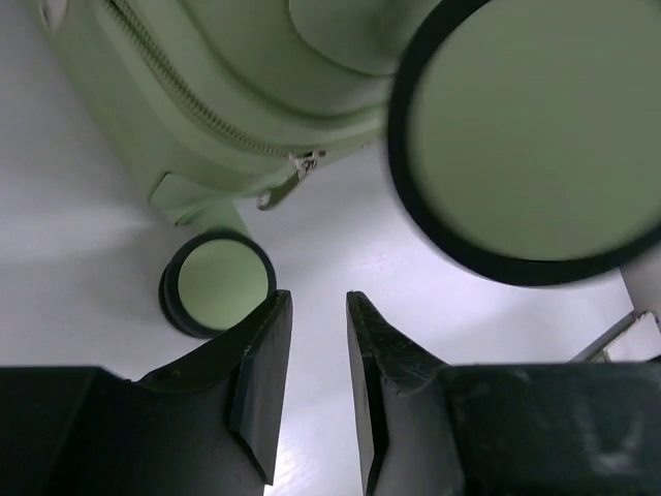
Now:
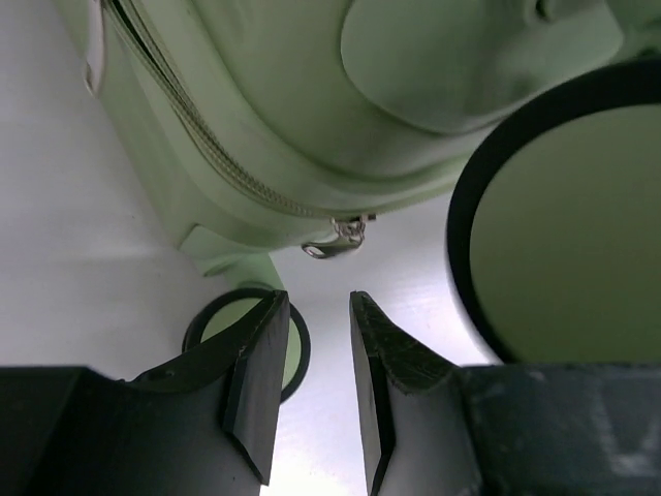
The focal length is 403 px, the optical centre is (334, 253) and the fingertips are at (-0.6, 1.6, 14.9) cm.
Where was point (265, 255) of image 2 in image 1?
[229, 200]
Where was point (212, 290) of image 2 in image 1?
[182, 238]
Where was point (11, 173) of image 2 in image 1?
out of view
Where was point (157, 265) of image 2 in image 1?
[127, 220]
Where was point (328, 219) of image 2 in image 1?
[287, 156]
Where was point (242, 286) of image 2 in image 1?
[208, 231]
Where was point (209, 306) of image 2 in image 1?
[179, 252]
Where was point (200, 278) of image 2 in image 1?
[171, 227]
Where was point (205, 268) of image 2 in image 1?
[175, 217]
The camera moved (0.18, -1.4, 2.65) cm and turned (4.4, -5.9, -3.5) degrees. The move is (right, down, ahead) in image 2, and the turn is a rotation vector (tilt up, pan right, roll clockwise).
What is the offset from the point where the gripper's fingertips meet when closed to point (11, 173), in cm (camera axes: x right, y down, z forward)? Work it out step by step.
Same point in image 1: out of view, so can't triangulate
Depth ≈ 19.5 cm
Right of the camera ≈ -15.9 cm
Down from the camera ≈ -3.9 cm
Offset = (right, down, depth) - fingertips = (-15.9, -3.9, 19.5) - (-0.6, 1.6, 14.9) = (-15.3, -5.5, 4.6) cm
Between the fingers? no
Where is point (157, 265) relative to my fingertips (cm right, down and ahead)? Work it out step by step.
Same point in image 1: (127, 220)
Lens distortion: small
With the camera's turn undone = (127, 220) rotated by (-4.4, 5.9, 3.5) degrees = (179, 241)
Shift in y = 241 - 265 = -24 px
Pixels from centre = 241 - 253 = -12 px
Depth = (focal length · move down - pixels from centre · move ahead) / shift = (403 · (-1.4) - (-12) · 2.65) / (-24) = (-564.2 - (-31.8)) / (-24) = -532.4 / (-24) = 22.2 cm
Right of the camera ≈ -9.9 cm
Down from the camera ≈ 0.7 cm
Offset = (right, down, depth) - fingertips = (-9.9, 0.7, 22.2) - (-0.6, 1.6, 14.9) = (-9.3, -0.9, 7.3) cm
Between the fingers? no
